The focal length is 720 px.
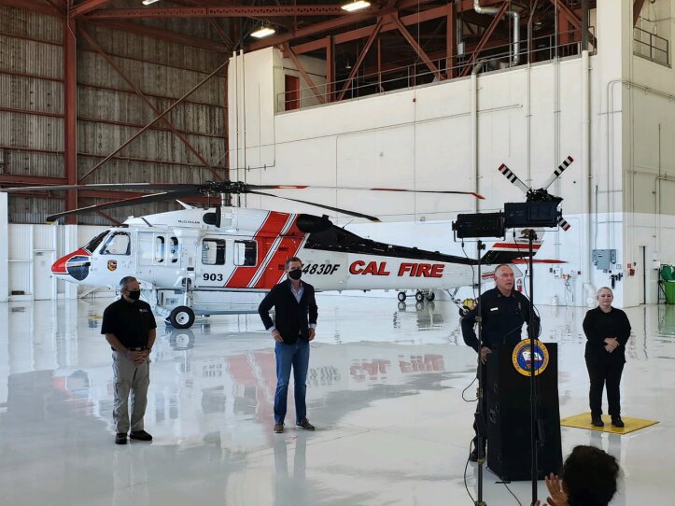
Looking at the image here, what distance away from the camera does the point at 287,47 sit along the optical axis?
29.7m

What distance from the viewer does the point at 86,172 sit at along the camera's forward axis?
92.3 feet

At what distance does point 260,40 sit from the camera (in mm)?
30587

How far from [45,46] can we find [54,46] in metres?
0.35

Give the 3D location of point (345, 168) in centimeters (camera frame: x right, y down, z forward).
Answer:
(32, -325, 2753)

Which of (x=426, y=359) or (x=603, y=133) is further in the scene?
(x=603, y=133)

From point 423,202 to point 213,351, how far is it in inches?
591

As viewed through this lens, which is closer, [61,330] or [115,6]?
[61,330]

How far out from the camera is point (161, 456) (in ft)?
18.7

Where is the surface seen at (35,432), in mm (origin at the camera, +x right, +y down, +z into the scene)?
(-2743, 1635, 6506)

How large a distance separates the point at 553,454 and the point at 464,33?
25758mm

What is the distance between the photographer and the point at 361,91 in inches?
1339

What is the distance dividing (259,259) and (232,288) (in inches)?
33.3

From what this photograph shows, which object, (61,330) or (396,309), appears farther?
(396,309)

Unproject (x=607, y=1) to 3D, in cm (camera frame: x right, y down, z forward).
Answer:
(791, -738, 2100)

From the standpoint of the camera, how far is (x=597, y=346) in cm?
653

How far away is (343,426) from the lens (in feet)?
22.1

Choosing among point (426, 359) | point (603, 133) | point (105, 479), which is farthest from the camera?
point (603, 133)

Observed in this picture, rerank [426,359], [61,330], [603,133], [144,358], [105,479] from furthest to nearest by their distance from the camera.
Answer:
[603,133], [61,330], [426,359], [144,358], [105,479]

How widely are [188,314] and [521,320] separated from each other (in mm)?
10375

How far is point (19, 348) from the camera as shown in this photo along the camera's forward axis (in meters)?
12.5

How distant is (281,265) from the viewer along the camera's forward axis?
1540cm

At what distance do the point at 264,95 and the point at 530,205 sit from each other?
2600 cm
